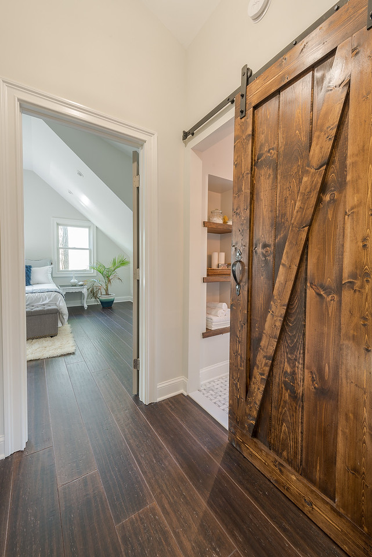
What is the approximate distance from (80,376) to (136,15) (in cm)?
302

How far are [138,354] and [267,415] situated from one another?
1.09 meters

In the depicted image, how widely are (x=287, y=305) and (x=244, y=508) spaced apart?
954 millimetres

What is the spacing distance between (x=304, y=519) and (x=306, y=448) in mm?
301

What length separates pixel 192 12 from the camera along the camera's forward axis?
66.7 inches

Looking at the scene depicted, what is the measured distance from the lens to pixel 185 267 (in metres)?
2.00

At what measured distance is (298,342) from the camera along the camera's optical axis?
1074 millimetres

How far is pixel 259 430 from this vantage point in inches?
50.5

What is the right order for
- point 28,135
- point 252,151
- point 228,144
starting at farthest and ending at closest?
1. point 28,135
2. point 228,144
3. point 252,151

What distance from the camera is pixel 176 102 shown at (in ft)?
6.28

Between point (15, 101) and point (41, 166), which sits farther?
point (41, 166)

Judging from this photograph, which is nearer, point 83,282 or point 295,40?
point 295,40

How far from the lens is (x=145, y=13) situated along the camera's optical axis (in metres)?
1.72

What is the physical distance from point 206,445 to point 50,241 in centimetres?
579

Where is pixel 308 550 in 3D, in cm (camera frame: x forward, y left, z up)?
(90, -48, -106)

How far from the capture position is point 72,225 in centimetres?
596

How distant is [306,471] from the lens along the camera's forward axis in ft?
3.43

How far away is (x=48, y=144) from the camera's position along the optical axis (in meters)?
3.86

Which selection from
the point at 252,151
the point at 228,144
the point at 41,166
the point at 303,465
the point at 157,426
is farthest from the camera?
the point at 41,166

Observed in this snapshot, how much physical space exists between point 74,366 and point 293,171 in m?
2.65

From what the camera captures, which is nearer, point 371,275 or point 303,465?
point 371,275

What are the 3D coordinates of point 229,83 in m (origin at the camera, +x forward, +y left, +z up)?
(1.52, -0.29, 1.28)

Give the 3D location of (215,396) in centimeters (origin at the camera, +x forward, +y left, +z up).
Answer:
(202, -25, -103)
